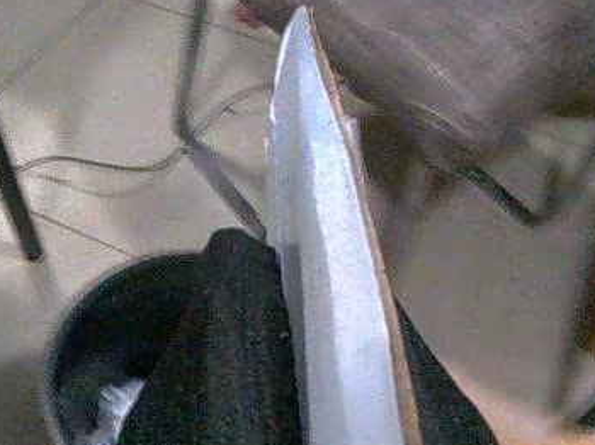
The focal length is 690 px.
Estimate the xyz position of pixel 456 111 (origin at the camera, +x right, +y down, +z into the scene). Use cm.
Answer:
(13.2, -9.4, 58.9)

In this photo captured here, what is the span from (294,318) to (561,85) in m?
0.64

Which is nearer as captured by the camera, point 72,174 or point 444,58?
point 444,58

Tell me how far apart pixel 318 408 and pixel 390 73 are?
0.58 meters

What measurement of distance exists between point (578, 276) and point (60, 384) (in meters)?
0.73

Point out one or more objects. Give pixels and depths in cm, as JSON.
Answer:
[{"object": "flat silver card", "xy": [345, 364], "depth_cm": 6.3}]

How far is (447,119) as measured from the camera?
589 millimetres

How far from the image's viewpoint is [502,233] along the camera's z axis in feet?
3.40

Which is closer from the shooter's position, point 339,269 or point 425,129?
point 339,269

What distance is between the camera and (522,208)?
3.486ft

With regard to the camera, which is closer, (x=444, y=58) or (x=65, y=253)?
(x=444, y=58)

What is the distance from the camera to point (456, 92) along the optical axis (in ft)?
1.95

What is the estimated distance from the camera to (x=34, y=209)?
3.190 ft

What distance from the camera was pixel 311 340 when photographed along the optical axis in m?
0.07

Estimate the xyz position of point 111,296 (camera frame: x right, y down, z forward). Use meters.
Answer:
(-0.179, 0.071, 0.649)

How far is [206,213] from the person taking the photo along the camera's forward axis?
100.0cm

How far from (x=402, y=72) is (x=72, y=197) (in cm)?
57.8

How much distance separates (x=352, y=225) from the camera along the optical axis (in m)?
0.07
